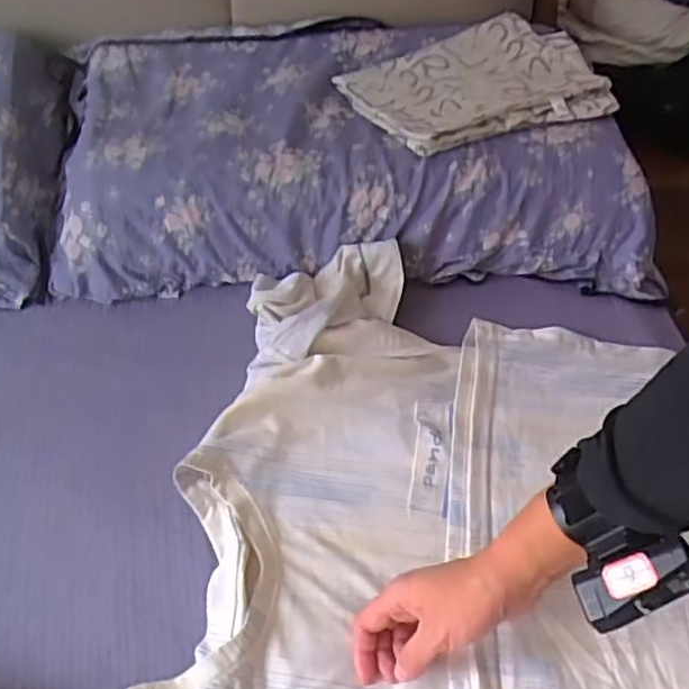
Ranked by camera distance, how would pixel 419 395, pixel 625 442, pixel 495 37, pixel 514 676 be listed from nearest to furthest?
pixel 625 442 < pixel 514 676 < pixel 419 395 < pixel 495 37

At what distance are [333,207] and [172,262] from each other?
0.522 ft

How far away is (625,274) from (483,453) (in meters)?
0.274

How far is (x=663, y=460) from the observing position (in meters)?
0.404

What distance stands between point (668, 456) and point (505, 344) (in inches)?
11.00

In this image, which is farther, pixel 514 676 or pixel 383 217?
pixel 383 217

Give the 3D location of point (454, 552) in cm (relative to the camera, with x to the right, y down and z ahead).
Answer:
(8.7, 16.4, 57.0)

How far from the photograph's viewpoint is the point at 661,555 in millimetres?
408

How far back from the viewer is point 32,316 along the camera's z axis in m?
0.668

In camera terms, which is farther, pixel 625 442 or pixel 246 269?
pixel 246 269

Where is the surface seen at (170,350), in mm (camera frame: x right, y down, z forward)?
(-163, 5, 672)

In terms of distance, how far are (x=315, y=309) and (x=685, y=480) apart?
1.095ft

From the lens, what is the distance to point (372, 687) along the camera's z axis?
20.11 inches

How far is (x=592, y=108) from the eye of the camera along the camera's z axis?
29.26 inches

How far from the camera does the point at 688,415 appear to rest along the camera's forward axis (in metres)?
0.396

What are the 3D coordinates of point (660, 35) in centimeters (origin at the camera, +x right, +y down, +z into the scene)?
(44.0, -43.0, 100.4)

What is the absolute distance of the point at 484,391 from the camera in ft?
2.135

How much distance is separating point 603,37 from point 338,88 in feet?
1.491

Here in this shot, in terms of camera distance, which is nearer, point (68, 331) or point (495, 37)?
point (68, 331)

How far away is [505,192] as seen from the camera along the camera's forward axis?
0.702m

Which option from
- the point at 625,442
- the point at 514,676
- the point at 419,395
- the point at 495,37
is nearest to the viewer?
the point at 625,442

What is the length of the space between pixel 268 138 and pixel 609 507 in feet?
1.493

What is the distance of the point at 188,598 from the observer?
53.3 centimetres
